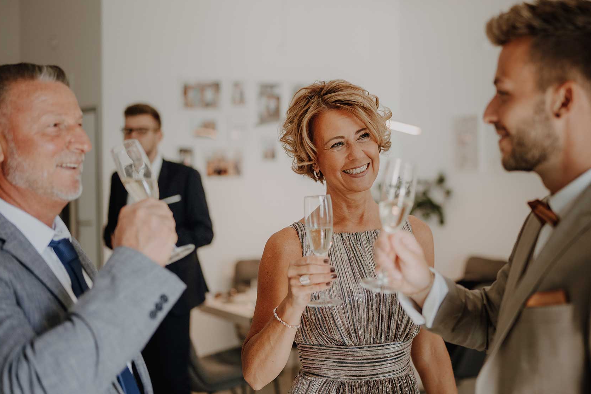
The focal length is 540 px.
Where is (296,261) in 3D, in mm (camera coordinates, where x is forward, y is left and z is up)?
(1430, -2, -171)

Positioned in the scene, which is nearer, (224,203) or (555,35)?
(555,35)

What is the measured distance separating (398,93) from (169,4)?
2813 mm

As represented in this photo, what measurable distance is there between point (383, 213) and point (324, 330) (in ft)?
2.36

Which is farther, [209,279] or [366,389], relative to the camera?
[209,279]

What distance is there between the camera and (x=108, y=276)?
1122 millimetres

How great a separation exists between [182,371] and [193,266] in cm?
68

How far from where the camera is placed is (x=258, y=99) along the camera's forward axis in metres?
6.07

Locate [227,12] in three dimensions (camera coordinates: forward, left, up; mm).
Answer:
(5928, 736, 1992)

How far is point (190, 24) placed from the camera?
5.82 meters

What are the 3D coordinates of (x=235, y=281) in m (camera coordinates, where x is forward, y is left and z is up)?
(5.79, 0.64, -0.90)

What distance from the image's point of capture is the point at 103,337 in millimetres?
1055

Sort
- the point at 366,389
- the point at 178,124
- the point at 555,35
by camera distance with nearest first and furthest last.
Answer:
the point at 555,35
the point at 366,389
the point at 178,124

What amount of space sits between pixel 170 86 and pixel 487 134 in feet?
11.7

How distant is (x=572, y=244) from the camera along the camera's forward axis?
3.26 feet

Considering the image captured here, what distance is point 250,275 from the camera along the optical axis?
5728 millimetres

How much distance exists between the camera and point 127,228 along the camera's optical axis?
119 cm

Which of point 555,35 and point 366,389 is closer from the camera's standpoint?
point 555,35

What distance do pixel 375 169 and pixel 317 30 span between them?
15.4ft

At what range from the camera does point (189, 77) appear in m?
5.85

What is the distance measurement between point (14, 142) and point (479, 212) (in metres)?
5.84

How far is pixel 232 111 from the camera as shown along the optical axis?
6.02 metres

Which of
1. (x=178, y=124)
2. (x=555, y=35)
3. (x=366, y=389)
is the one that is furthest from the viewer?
(x=178, y=124)
